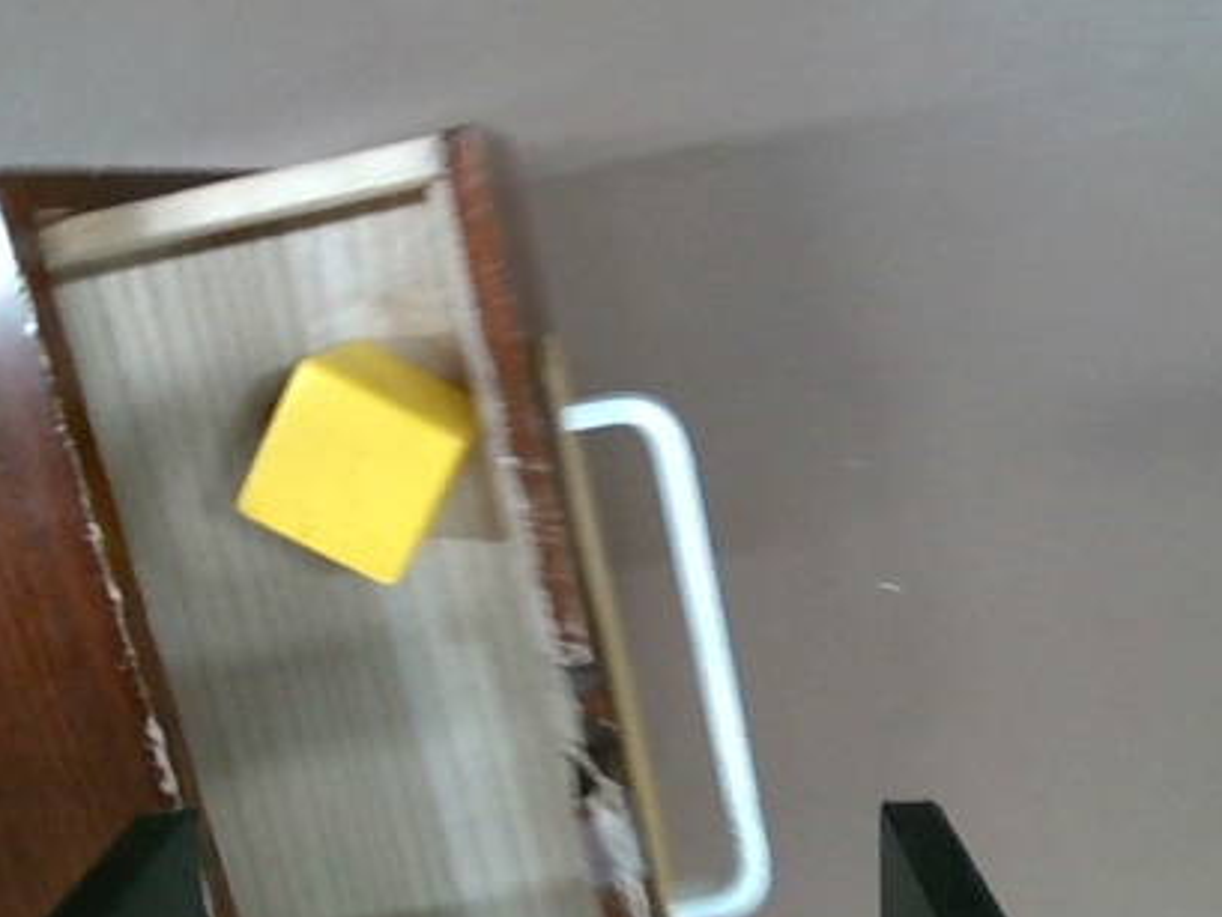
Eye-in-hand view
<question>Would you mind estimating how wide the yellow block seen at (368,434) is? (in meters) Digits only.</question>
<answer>0.049</answer>
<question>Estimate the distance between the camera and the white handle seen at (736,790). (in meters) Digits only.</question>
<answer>0.508</answer>
